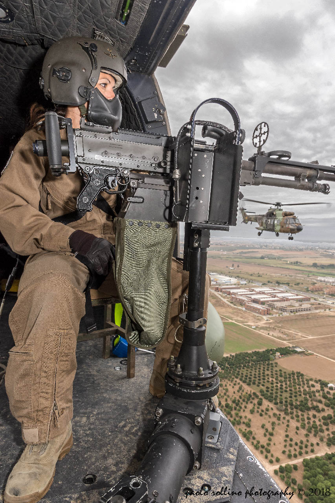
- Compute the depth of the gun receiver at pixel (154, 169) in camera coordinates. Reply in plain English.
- The camera sees the gun receiver at pixel (154, 169) at a depth of 1033 mm.
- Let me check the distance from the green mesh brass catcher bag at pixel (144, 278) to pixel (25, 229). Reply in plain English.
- The green mesh brass catcher bag at pixel (144, 278) and pixel (25, 229) sit about 359 mm from each other.
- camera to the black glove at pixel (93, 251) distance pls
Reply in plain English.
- From where the picture was taken, the black glove at pixel (93, 251) is about 932 mm away.
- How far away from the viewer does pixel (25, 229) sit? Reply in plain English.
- Pixel (25, 229) has a depth from the camera of 949 mm.
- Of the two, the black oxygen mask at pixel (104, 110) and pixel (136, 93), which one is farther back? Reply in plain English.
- Given the black oxygen mask at pixel (104, 110) and pixel (136, 93), the farther one from the lens is pixel (136, 93).
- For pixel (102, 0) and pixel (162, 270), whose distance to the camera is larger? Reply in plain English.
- Of pixel (102, 0) and pixel (162, 270), the one with the larger depth is pixel (102, 0).
